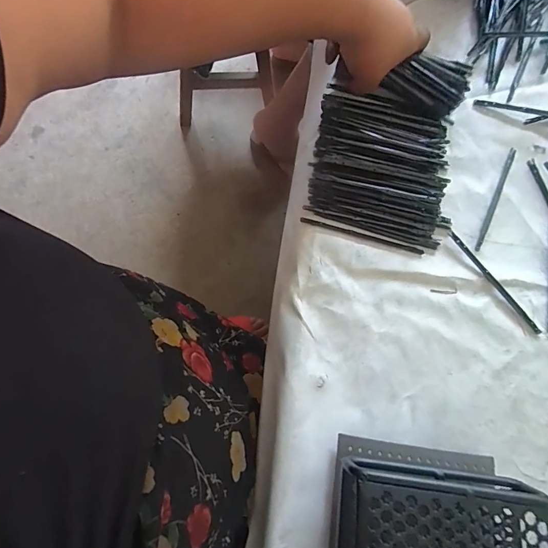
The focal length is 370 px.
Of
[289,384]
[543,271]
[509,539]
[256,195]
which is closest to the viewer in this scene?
[509,539]

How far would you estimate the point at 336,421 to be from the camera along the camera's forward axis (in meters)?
0.36

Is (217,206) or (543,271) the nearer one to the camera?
(543,271)

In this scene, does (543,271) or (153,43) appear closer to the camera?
(153,43)

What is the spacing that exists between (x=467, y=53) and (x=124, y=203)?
79.1 cm

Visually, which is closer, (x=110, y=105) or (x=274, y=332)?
(x=274, y=332)

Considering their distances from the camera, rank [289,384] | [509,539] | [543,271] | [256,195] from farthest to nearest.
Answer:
1. [256,195]
2. [543,271]
3. [289,384]
4. [509,539]

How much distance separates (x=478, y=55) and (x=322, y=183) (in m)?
0.26

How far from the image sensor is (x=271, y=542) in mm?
327

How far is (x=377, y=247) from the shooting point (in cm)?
40.3

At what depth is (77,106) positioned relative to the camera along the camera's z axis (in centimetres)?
96.0

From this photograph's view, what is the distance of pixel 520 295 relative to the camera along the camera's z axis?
0.40 m

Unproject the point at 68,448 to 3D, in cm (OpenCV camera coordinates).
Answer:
(-10.0, 8.5, 17.8)

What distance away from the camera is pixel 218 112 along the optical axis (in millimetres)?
1002

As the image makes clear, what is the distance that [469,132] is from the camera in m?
0.43

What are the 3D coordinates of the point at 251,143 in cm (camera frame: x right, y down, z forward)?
(-5.7, -33.7, 95.3)

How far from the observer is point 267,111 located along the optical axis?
2.898 feet

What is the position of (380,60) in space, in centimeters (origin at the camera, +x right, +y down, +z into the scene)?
(10.2, -20.5, 35.8)

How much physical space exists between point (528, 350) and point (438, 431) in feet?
0.41

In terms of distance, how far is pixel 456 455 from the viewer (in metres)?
0.34

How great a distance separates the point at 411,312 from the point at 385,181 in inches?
5.52

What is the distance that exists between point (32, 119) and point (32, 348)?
3.316 feet

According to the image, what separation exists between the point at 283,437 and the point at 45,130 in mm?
993
